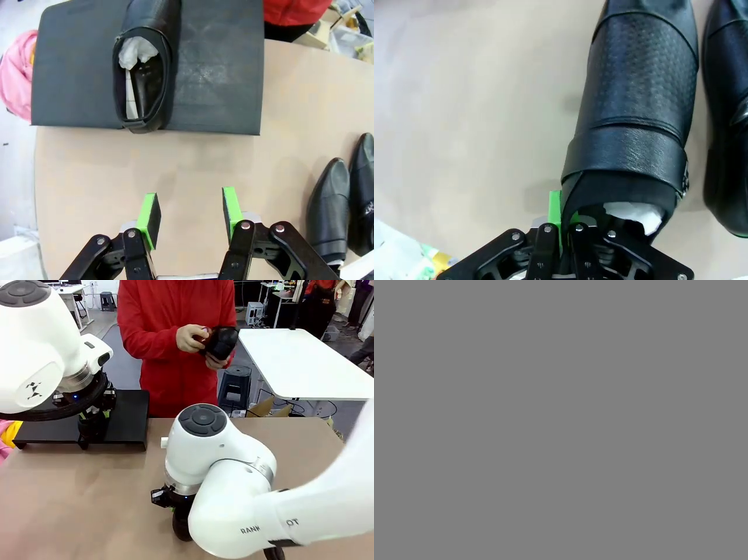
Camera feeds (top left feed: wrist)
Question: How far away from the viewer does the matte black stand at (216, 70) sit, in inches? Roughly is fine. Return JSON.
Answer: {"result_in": 12}

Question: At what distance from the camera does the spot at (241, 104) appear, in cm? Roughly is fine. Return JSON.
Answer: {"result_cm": 32}

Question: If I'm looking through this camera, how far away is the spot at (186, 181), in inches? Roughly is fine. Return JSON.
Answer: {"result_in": 15}

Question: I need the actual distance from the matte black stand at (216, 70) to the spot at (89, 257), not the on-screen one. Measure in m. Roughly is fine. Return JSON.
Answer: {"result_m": 0.30}

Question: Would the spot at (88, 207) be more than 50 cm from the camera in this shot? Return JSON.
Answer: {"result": false}

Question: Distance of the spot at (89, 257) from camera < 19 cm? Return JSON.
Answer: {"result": true}

